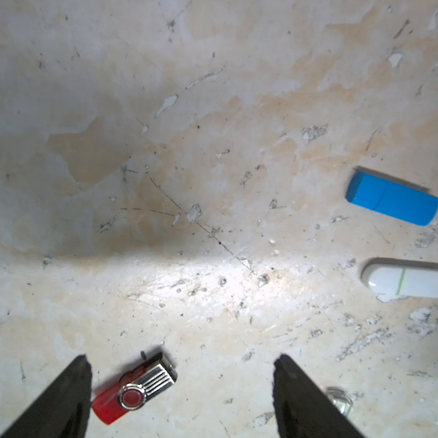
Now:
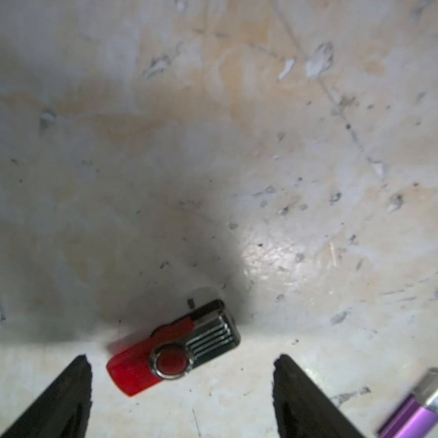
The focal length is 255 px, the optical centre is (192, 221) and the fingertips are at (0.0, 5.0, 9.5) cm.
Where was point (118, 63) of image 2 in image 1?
[83, 228]
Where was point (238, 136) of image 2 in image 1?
[155, 256]
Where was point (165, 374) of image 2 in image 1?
[128, 406]
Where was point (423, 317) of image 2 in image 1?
[308, 350]
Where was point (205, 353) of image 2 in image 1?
[154, 389]
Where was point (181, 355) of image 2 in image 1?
[138, 392]
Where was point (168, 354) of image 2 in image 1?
[129, 392]
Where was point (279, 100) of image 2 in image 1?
[175, 234]
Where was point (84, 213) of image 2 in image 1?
[71, 307]
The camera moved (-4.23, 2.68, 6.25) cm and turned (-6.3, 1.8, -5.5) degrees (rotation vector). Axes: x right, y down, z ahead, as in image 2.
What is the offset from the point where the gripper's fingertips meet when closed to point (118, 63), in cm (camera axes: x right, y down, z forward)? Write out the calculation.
In image 1: (83, 228)
Lens distortion: small, but non-square pixels can throw off triangulation
Estimated depth: about 7.7 cm
Right of the camera: about -2.2 cm
Down from the camera: about -4.4 cm
From the fingertips = (right, down, depth) - fingertips = (-2.2, -4.4, 7.7) - (0.0, 5.0, 9.5) = (-2.2, -9.4, -1.8) cm
Between the fingers? no
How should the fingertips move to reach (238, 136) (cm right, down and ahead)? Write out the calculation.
In image 1: (155, 256)
Lens distortion: small
Corrected for the turn = (155, 256) rotated by (6.3, -1.8, 5.5) degrees = (145, 224)
Disparity in x = 145 - 238 = -93 px
Pixels from centre = 145 - 192 = -47 px
Depth = (focal length * move right - pixels from centre * move ahead) / disparity = (255 * (-4.23) - (-47) * 6.25) / (-93) = (-1078.65 - (-293.75)) / (-93) = -784.9 / (-93) = 8.4 cm
Right of the camera: about 1.5 cm
Down from the camera: about -2.6 cm
From the fingertips = (right, down, depth) - fingertips = (1.5, -2.6, 8.4) - (0.0, 5.0, 9.5) = (1.5, -7.6, -1.1) cm
Between the fingers? no
